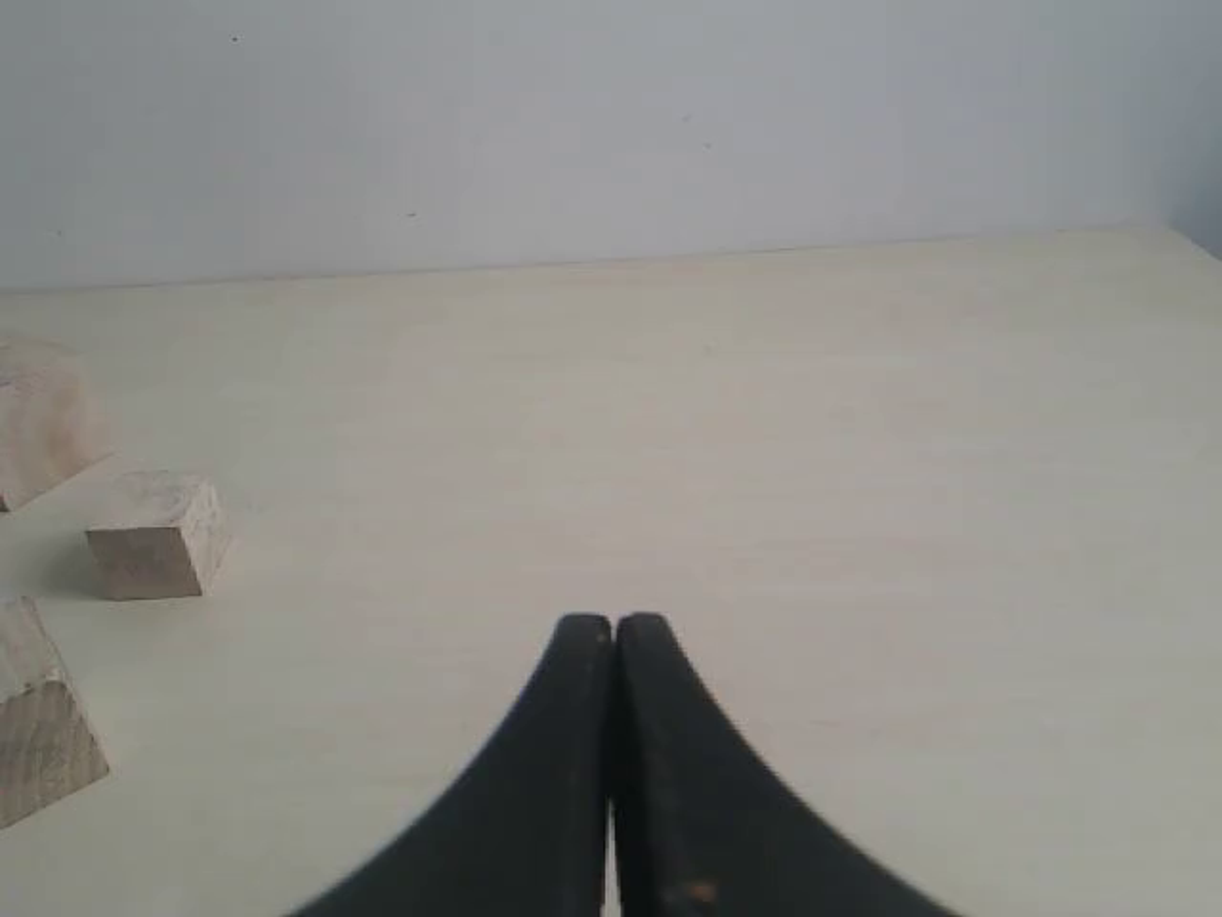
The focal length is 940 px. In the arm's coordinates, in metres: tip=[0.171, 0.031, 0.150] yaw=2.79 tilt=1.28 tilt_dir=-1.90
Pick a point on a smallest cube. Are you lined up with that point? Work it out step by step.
Smallest cube: pixel (157, 532)
Spot straight below the gripper: below the image
Gap right in the image ≈ -0.192 m
Gap up in the image ≈ 0.204 m
Image right, in the arm's axes = (cos(yaw), sin(yaw)) = (cos(2.79), sin(2.79)) = (-0.939, 0.344)
Image up, in the arm's axes = (-sin(yaw), cos(yaw)) = (-0.344, -0.939)
Move = gap right * image right + gap up * image up = -0.192 * (-0.939, 0.344) + 0.204 * (-0.344, -0.939) = (0.110, -0.258) m
Goal = tip + move = (0.171, 0.031) + (0.110, -0.258) = (0.281, -0.227) m
Distance to move = sqrt(0.110^2 + (-0.258)^2) = 0.280 m
Lined up (within 0.02 m)? 0.280 >= 0.02, so no
